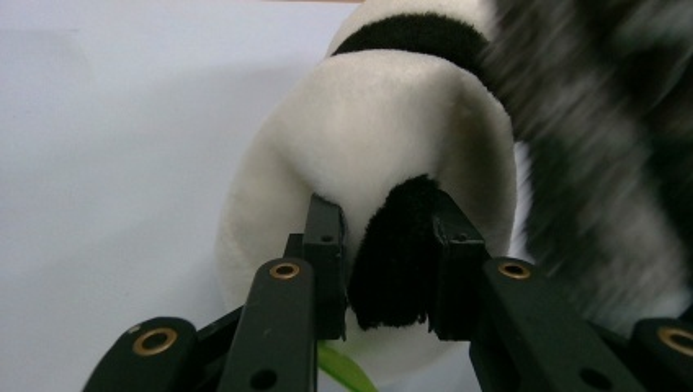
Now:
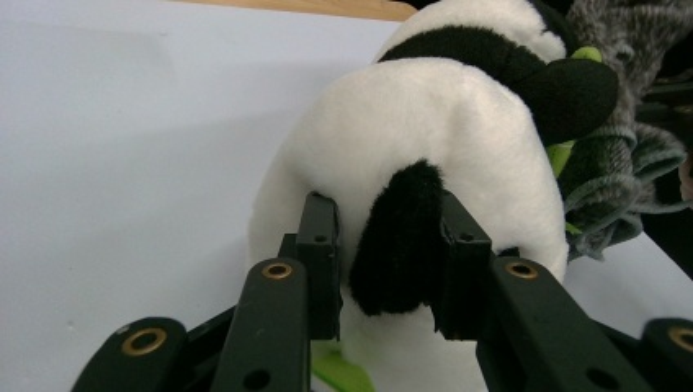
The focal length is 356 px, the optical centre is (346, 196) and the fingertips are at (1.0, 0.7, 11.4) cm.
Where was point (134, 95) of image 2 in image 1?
[47, 95]
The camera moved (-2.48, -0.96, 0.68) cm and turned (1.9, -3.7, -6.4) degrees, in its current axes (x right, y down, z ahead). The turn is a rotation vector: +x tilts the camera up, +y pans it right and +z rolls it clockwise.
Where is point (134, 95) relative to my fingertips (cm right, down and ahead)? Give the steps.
In image 1: (47, 95)
Lens distortion: small
Without the rotation = (47, 95) rotated by (-1.9, 3.7, 6.4) degrees = (98, 83)
Shift in x = 98 - 134 = -36 px
Pixels from centre = 98 - 346 = -248 px
Depth = (focal length · move right - pixels from centre · move ahead) / shift = (356 · (-2.48) - (-248) · 0.68) / (-36) = (-882.88 - (-168.64)) / (-36) = -714.24 / (-36) = 19.8 cm
Right of the camera = (x - centre x) · depth / focal length = (134 - 346) · 19.8 / 356 = -11.8 cm
Down from the camera = (y - centre y) · depth / focal length = (95 - 196) · 19.8 / 356 = -5.6 cm
Offset = (right, down, depth) - fingertips = (-11.8, -5.6, 19.8) - (1.0, 0.7, 11.4) = (-12.8, -6.3, 8.4) cm
Between the fingers? no
